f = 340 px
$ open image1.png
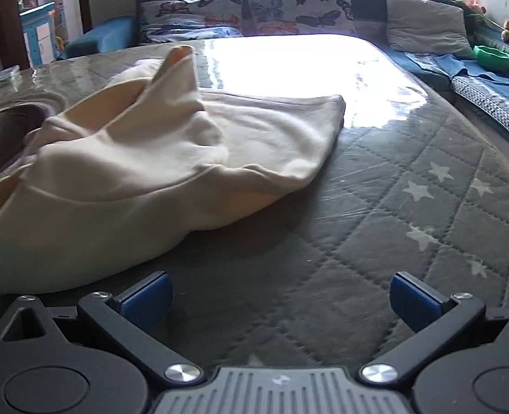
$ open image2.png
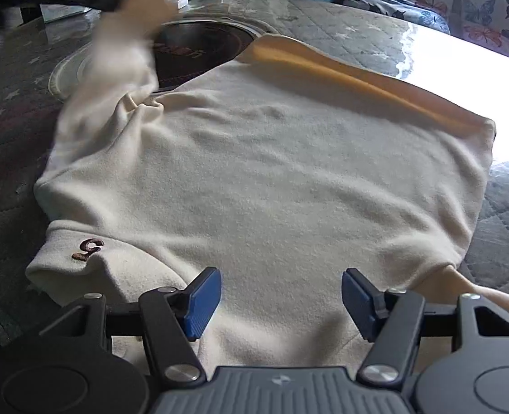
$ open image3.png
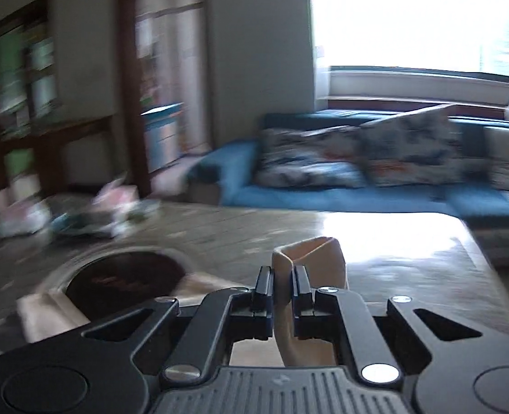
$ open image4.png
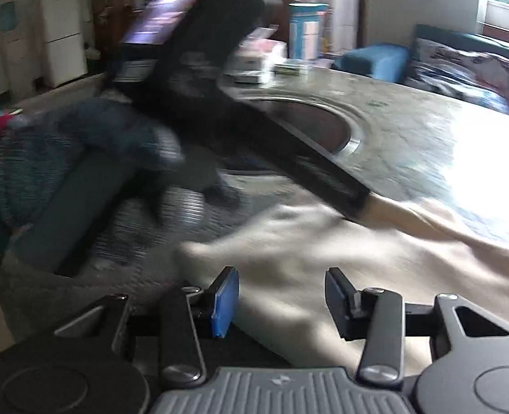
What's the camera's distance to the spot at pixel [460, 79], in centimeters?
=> 147
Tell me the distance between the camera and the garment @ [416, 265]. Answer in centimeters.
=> 19
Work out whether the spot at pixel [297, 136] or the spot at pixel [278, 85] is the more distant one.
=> spot at pixel [278, 85]
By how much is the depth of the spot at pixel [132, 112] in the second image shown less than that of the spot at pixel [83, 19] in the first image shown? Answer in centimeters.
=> 154
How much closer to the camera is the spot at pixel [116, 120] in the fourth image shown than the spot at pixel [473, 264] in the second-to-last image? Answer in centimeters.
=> 34
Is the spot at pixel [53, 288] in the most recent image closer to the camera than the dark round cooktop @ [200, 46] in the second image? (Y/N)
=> Y.
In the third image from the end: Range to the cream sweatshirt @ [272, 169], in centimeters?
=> 23
